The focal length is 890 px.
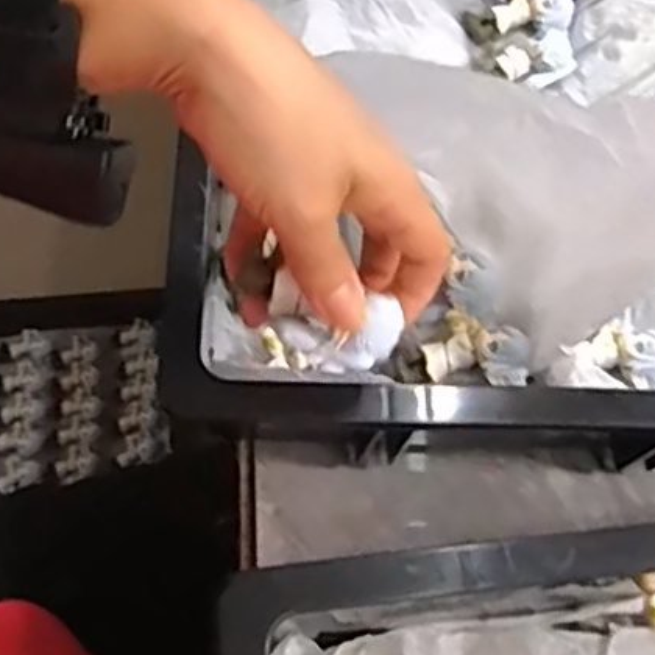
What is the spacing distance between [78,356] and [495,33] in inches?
29.46

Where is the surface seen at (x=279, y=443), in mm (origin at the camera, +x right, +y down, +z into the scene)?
(-23, 53, 437)

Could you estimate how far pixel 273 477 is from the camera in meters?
0.432

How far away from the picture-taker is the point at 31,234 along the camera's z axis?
1426mm

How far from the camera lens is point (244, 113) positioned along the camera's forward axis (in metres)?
0.250

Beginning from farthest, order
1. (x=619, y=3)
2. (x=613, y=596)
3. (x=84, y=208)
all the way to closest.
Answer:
(x=619, y=3)
(x=613, y=596)
(x=84, y=208)

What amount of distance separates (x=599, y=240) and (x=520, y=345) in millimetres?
63

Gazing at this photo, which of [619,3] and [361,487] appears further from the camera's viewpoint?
[619,3]

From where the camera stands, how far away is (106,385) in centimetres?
108.8

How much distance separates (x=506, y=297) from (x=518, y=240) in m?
0.027

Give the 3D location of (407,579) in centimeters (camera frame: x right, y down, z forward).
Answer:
(2.8, 8.8, 33.6)

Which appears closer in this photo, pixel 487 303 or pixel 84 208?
pixel 84 208

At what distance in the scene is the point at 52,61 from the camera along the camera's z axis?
0.253 metres

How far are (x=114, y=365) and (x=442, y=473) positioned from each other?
724 millimetres

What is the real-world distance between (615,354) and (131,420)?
0.753 metres

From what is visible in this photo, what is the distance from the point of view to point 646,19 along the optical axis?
491mm

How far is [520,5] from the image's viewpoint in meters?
0.501

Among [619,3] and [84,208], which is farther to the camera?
[619,3]

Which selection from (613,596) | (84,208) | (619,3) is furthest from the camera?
(619,3)

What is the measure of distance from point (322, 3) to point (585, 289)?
0.733 feet

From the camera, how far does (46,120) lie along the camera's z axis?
10.93 inches

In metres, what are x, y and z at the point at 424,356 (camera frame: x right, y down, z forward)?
(0.043, 0.011, 0.409)

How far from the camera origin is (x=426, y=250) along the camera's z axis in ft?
1.012
